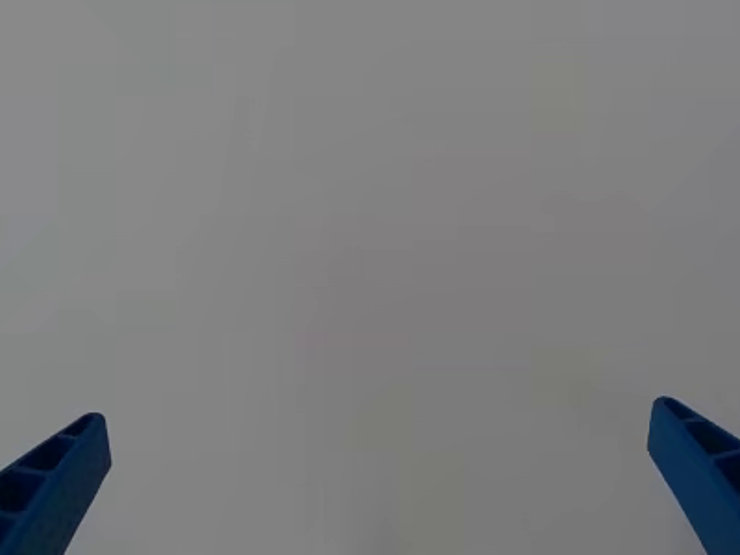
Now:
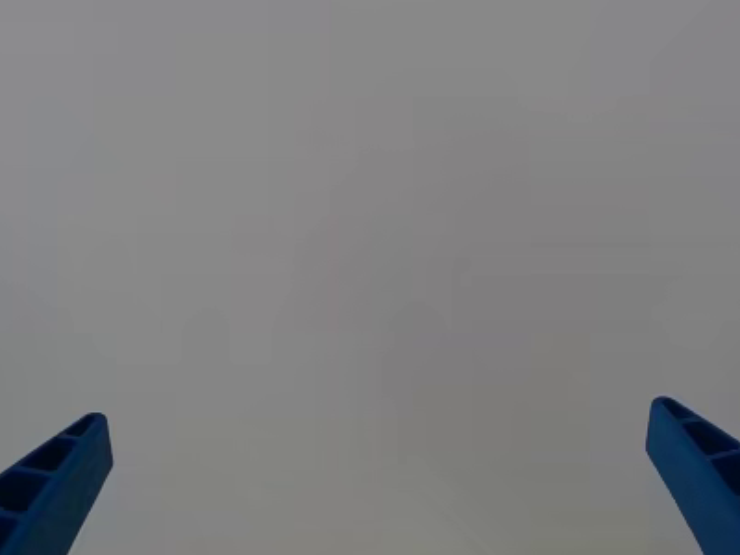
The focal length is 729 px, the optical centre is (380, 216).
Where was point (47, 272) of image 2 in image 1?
out of view
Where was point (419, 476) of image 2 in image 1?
out of view
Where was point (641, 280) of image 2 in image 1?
out of view
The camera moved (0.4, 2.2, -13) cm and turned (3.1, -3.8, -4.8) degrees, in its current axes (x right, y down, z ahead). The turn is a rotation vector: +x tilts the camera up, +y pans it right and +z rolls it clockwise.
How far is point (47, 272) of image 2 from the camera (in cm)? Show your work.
Same point in image 1: out of view, so can't triangulate
Estimated depth ~ 45.9 cm
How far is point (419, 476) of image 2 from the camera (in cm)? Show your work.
Same point in image 1: out of view, so can't triangulate
Estimated depth ~ 34.9 cm
